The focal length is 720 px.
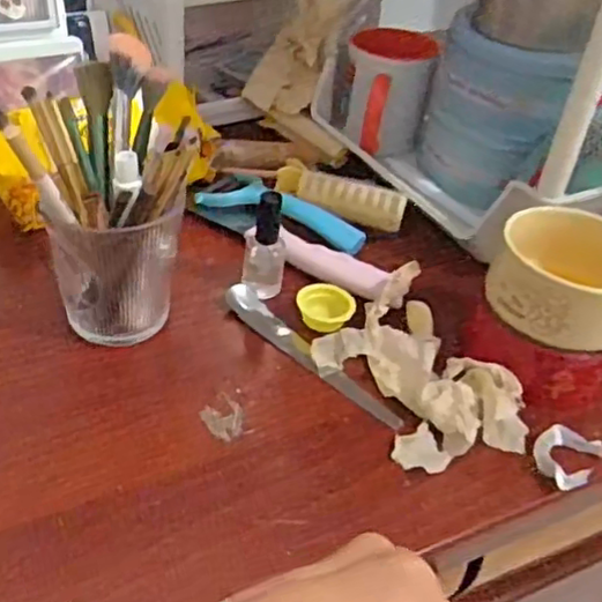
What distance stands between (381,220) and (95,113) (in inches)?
9.73

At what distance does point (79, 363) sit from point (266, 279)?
0.467 ft

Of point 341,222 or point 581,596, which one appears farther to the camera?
point 581,596

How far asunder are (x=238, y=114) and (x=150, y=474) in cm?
39.6

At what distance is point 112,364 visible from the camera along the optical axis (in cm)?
45.5

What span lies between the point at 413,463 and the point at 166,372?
155mm

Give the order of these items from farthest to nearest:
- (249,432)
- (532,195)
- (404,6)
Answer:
(404,6)
(532,195)
(249,432)

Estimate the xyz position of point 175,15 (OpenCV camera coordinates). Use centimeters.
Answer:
(-11.0, -24.7, 60.4)

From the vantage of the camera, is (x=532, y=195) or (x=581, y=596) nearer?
(x=532, y=195)

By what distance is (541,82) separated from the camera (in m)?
0.566

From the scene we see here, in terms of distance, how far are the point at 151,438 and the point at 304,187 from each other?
0.850 feet

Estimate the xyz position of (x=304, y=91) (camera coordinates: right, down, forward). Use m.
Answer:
(0.001, -0.196, 0.673)

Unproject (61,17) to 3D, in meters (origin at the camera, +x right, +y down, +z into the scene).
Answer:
(-0.229, -0.271, 0.652)

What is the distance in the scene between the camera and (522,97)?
1.921 ft

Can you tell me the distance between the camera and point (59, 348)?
0.459 metres

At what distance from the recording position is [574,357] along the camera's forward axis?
1.477 ft

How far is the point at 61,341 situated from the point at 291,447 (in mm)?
167

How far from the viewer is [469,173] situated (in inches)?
25.60

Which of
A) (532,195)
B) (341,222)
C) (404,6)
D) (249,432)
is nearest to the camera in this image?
(249,432)

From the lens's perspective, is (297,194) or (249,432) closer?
(249,432)

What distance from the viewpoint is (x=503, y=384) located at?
0.452m

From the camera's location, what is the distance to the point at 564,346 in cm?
44.4

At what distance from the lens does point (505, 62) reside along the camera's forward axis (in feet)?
1.926
